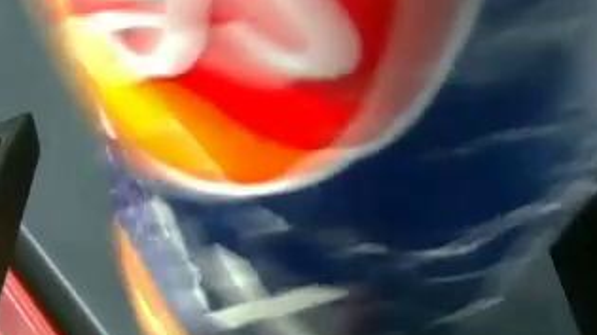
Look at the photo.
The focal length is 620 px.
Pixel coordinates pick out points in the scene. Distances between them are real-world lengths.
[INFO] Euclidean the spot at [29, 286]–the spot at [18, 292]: 0.5 cm.
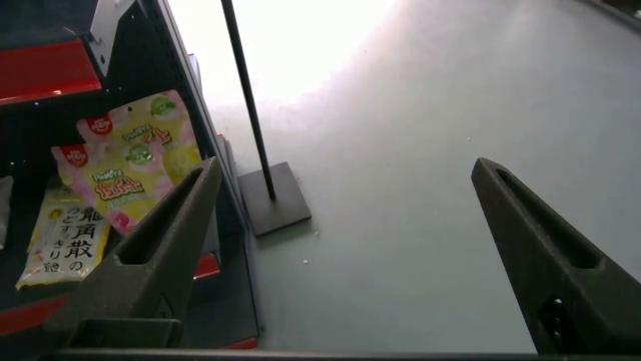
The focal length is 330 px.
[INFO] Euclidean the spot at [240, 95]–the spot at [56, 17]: 143.5 cm.
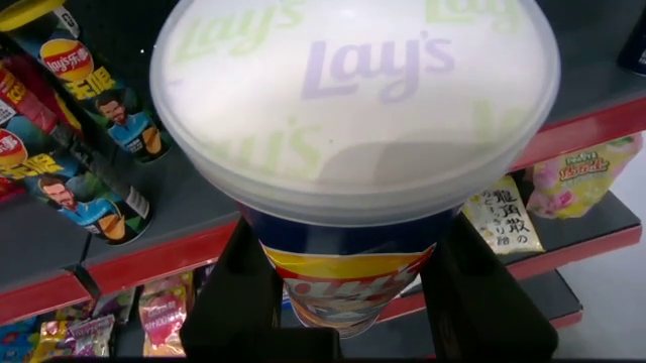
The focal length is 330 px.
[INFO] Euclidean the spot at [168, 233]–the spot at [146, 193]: 8.8 cm.
